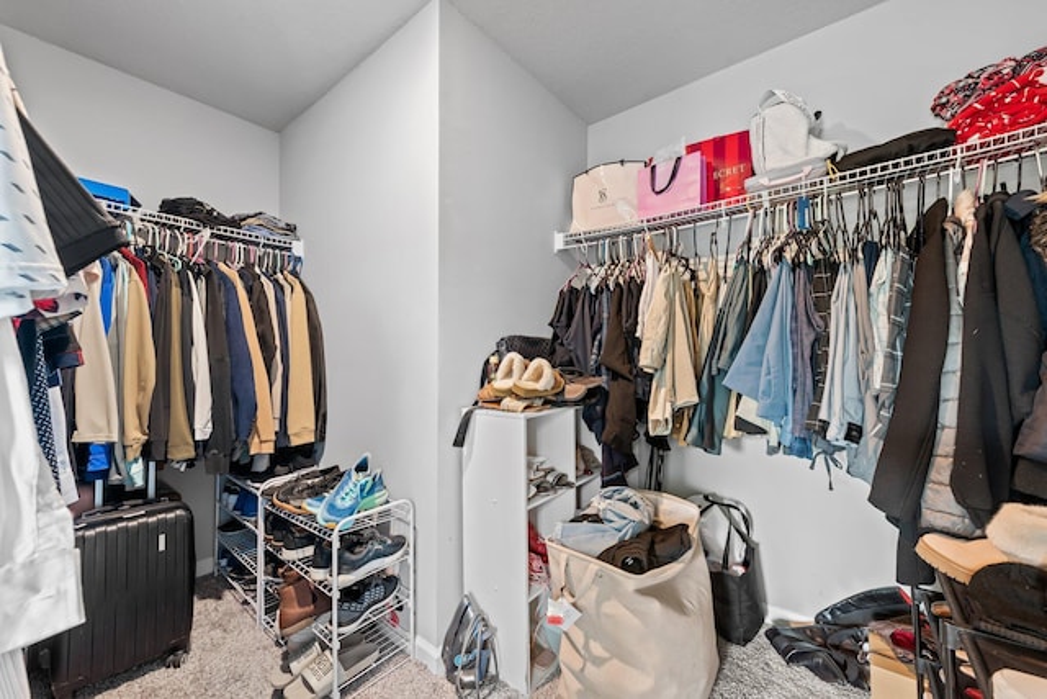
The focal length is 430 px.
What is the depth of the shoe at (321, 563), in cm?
152.4
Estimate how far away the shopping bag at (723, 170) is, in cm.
175.0
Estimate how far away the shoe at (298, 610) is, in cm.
158.0
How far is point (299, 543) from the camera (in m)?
1.643
